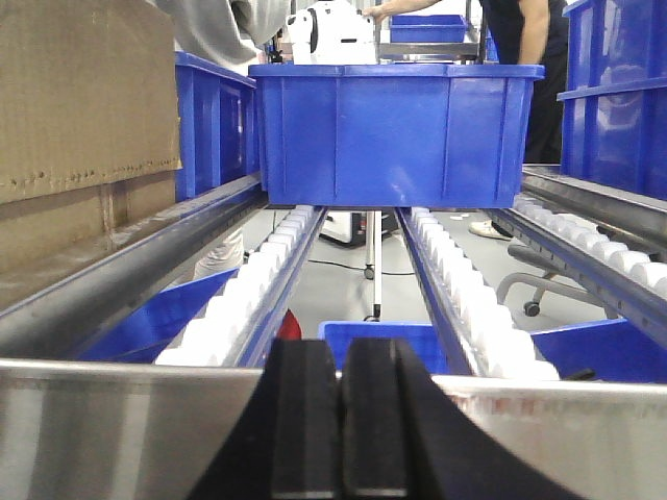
The spot at pixel (190, 148) and the carton at (74, 125) sit about 23.9 cm from each other.
As for the rail at (125, 428) and the blue bin at (396, 131), the farther away is the blue bin.
The camera sees the spot at pixel (190, 148) at a depth of 58.4 cm.
Seen from the camera, the carton at (74, 125) lies at a depth of 34.6 cm.
The rail at (125, 428) and the blue bin at (396, 131) sit about 51.3 cm from each other.
Measured from the camera, the spot at pixel (162, 23) sits behind the spot at pixel (121, 384) by 33.7 cm.
Seen from the camera, the spot at pixel (75, 126) lies at a depth of 34.7 cm.
